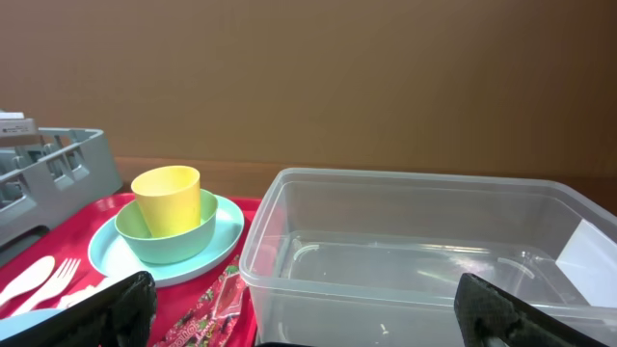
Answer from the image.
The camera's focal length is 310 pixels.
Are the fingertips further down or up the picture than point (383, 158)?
In the picture, the fingertips appear further down.
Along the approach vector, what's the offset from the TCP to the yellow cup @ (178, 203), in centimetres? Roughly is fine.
Still 22 centimetres.
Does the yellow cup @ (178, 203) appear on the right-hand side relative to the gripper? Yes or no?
No.
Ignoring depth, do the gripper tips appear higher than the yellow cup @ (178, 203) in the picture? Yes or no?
No.
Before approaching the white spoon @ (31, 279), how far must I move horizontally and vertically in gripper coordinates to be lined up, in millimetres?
Move 295 millimetres left and 171 millimetres down.
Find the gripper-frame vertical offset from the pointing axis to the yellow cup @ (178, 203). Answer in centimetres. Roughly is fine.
It's 10 centimetres down.
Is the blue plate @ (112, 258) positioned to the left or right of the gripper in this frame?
Pretty sure it's left.
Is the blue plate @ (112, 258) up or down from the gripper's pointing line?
You'd move down.
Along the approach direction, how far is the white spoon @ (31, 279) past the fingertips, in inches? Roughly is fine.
Still 7 inches.
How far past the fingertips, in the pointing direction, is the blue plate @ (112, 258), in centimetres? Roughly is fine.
22 centimetres.
